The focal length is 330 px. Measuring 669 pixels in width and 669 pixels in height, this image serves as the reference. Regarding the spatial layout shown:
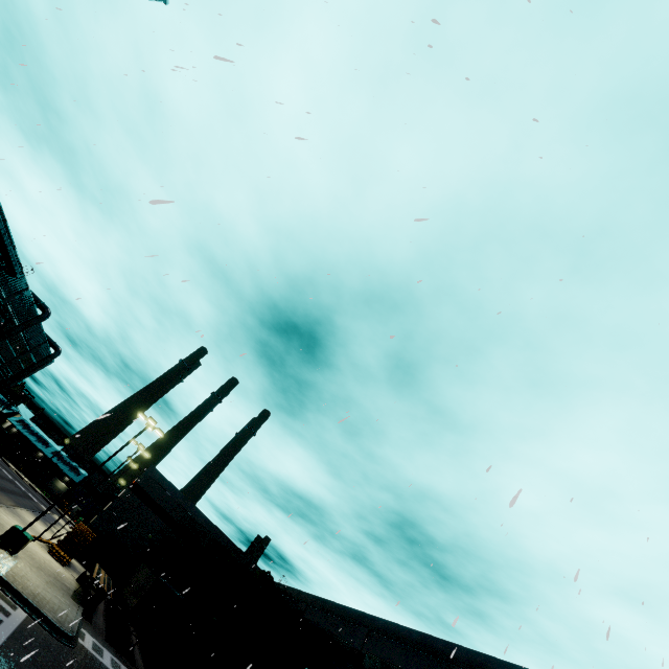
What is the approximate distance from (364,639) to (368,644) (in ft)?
1.71

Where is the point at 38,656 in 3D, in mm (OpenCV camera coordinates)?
(-11358, 12360, 12820)

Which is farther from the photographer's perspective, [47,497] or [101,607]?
[47,497]

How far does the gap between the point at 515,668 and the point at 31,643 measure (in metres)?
22.7

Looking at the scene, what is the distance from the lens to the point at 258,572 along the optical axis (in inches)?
1708

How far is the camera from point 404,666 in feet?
73.6

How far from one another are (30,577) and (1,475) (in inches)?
1793

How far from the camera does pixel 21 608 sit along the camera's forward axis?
15281 mm

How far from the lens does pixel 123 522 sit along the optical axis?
38969 mm

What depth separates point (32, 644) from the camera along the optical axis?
525 inches

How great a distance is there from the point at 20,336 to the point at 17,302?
875cm

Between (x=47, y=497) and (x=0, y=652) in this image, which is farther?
(x=47, y=497)

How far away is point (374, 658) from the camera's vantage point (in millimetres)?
24703

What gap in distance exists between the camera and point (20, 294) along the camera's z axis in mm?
40875

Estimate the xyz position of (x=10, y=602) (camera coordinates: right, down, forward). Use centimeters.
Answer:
(-1452, 1204, 1502)

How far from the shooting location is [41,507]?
54812 millimetres

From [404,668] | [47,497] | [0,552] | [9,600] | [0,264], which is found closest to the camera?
[9,600]

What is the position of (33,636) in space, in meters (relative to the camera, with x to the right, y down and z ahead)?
(-12.59, 12.64, 14.02)

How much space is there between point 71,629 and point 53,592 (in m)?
4.82

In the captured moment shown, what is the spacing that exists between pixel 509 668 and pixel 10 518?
123 ft

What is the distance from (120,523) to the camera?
3878cm

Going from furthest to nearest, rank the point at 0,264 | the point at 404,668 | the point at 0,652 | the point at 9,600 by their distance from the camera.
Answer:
the point at 0,264
the point at 404,668
the point at 9,600
the point at 0,652

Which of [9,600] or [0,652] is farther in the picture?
[9,600]
